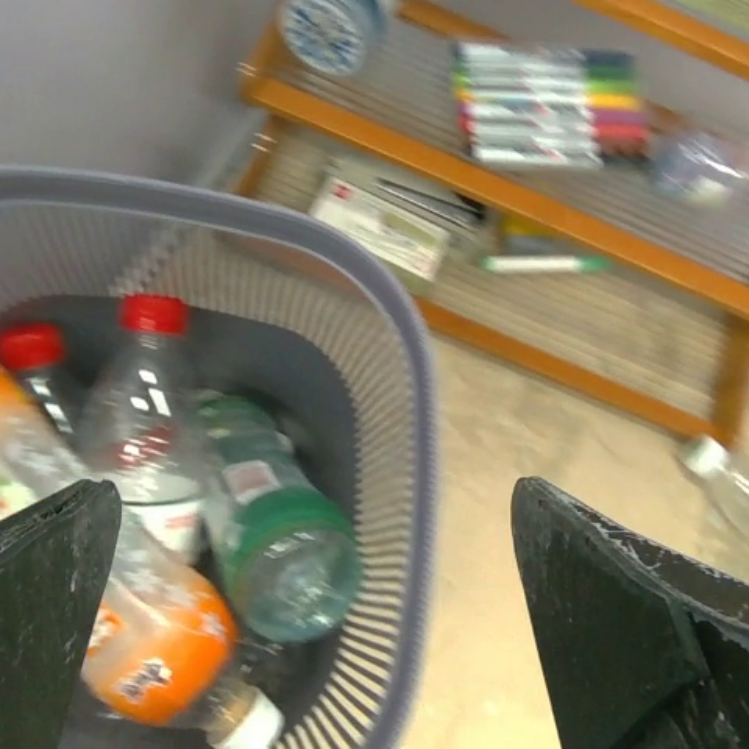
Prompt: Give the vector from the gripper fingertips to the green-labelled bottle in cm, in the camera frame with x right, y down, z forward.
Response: (-2.3, 4.3, 15.4)

